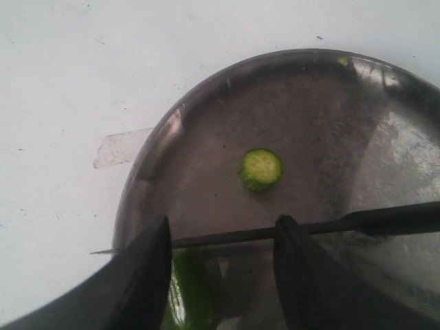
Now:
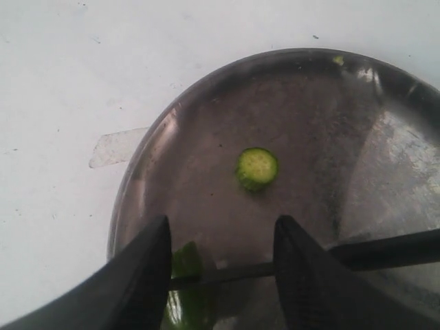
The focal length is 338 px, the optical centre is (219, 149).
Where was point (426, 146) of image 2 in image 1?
[431, 147]
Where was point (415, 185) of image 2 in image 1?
[420, 186]
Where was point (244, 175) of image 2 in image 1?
[248, 176]
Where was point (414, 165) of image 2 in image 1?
[418, 166]
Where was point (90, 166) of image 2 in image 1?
[94, 167]
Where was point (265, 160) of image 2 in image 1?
[269, 161]
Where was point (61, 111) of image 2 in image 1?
[66, 111]
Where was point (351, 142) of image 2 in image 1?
[355, 143]
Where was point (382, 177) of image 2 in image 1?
[386, 178]
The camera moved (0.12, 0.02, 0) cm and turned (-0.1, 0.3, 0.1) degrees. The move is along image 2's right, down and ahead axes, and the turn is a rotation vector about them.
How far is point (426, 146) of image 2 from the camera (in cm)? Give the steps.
Same point in image 1: (431, 147)
Lens distortion: small
Without the rotation = (431, 147) rotated by (0.1, -0.3, -0.1) degrees = (429, 146)
Parallax in x = 429 − 426 = 3 px, too small to triangulate
Depth ≈ 23.4 cm
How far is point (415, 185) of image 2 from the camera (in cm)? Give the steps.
Same point in image 1: (420, 186)
Lens distortion: small
Without the rotation = (420, 186) rotated by (0.1, -0.3, -0.1) degrees = (418, 185)
Parallax in x = 418 − 415 = 3 px, too small to triangulate
Depth ≈ 22.3 cm
